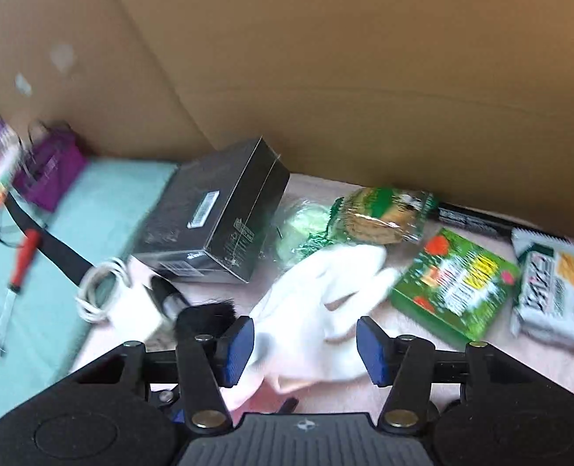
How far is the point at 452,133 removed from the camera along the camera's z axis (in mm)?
175

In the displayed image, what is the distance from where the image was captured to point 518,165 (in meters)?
0.166

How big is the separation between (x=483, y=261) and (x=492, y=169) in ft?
0.201

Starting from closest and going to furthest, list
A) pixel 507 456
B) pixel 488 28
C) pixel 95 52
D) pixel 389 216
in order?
pixel 507 456 < pixel 488 28 < pixel 389 216 < pixel 95 52

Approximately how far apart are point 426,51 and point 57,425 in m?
0.200

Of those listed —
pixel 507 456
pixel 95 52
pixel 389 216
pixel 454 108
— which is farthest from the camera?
pixel 95 52

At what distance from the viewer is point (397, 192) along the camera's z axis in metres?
0.222

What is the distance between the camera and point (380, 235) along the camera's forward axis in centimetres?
20.8

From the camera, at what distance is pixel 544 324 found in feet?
0.440

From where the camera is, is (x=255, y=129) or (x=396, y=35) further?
(x=255, y=129)

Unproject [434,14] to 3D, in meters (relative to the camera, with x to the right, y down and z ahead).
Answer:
(0.068, -0.107, 0.119)

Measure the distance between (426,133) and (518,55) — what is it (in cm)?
8.2

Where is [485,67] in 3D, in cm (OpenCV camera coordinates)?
(9.9, -8.7, 12.8)

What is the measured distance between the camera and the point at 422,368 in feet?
0.237

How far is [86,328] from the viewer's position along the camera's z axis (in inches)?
13.22

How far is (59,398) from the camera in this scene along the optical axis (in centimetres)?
5.2

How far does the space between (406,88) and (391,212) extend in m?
0.083

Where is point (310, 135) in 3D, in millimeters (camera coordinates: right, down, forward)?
(17, -73, 236)

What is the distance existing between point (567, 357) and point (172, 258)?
269 mm

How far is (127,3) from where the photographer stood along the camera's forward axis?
0.677 feet

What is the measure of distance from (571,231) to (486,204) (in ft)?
0.244

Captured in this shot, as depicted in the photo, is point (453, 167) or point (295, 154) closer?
point (453, 167)
